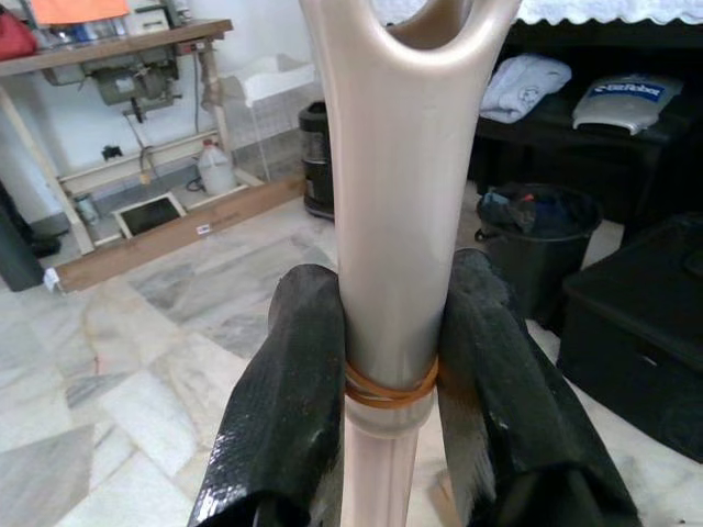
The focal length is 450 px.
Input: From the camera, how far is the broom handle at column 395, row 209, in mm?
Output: Estimated at 69 mm.
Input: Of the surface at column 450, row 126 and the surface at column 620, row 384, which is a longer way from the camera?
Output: Probably the surface at column 620, row 384.
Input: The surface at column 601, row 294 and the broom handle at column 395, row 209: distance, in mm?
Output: Looks like 907 mm.
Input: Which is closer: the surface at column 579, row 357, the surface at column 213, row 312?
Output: The surface at column 579, row 357 sits closer.
